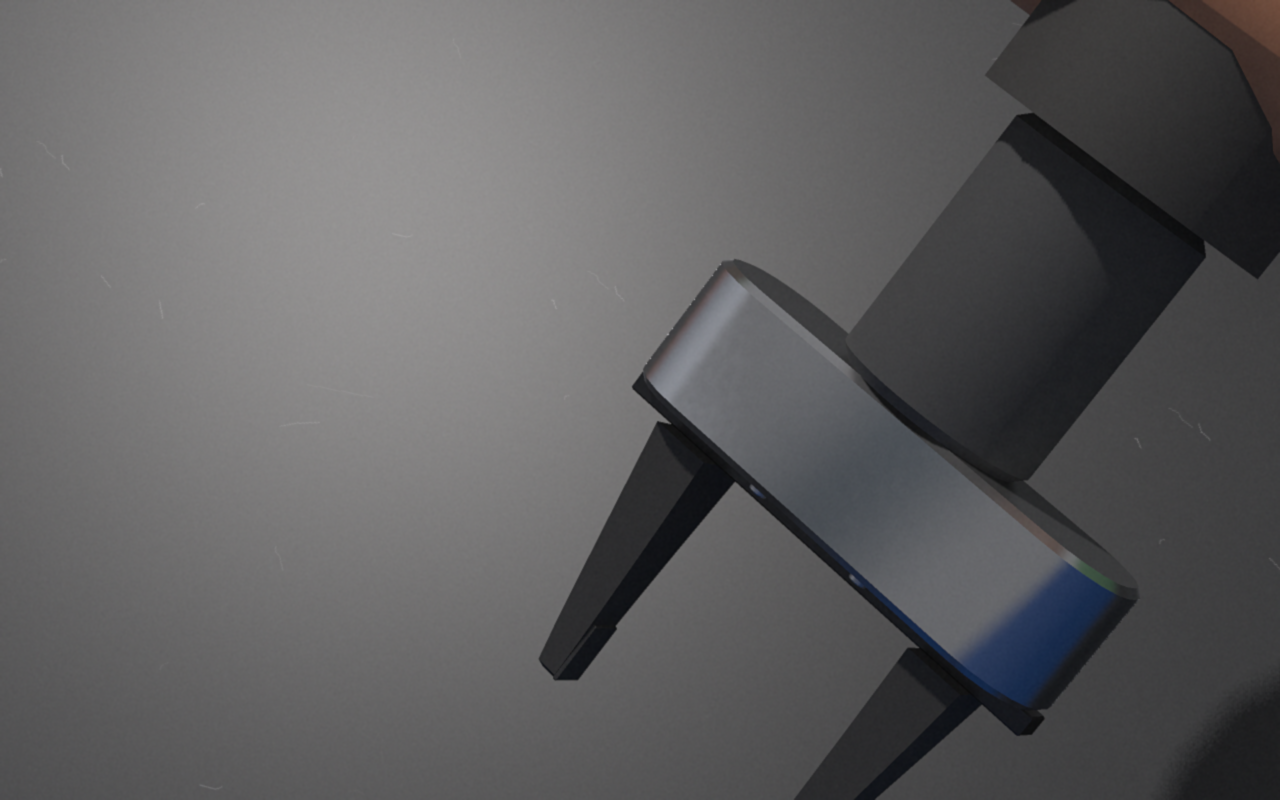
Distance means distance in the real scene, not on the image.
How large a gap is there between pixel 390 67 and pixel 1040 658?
41.3 cm

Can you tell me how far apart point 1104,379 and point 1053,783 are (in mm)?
234

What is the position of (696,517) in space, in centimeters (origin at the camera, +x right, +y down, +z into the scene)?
(1.5, 3.0, 60.3)

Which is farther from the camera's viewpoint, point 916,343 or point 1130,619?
point 1130,619

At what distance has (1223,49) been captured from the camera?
51.0cm

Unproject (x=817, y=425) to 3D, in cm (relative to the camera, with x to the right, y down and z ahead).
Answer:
(4.2, 0.6, 55.9)

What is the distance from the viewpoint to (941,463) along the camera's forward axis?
1.784ft

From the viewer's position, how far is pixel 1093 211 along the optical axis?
531 mm

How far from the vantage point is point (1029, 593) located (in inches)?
20.94

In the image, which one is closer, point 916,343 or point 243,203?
point 916,343

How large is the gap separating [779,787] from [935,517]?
228mm

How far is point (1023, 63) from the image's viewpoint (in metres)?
0.536

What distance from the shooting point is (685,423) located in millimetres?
576

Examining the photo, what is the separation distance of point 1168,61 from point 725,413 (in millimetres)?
135

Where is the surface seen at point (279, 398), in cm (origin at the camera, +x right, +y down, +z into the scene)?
(-12.4, -0.1, 80.5)

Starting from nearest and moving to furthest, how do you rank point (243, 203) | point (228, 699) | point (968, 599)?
point (968, 599) < point (228, 699) < point (243, 203)

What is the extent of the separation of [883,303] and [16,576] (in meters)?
0.354

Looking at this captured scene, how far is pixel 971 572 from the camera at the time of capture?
0.538m

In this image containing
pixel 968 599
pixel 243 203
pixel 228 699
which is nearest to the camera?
pixel 968 599

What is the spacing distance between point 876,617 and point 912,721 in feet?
0.719

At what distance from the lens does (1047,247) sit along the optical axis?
0.534 metres

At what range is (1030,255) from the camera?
1.756 feet
